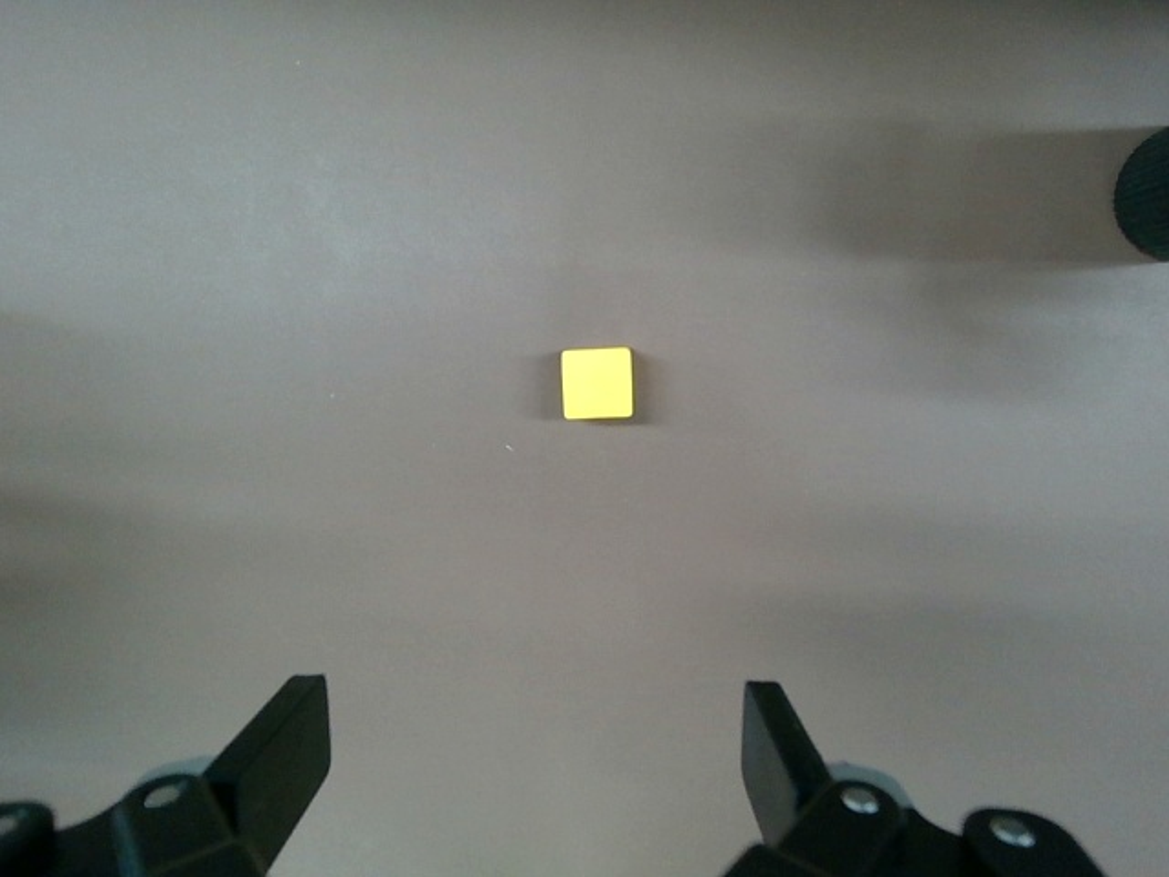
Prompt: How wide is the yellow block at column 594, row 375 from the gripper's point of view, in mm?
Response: 50 mm

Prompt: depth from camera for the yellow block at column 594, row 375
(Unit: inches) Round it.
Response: 20 in

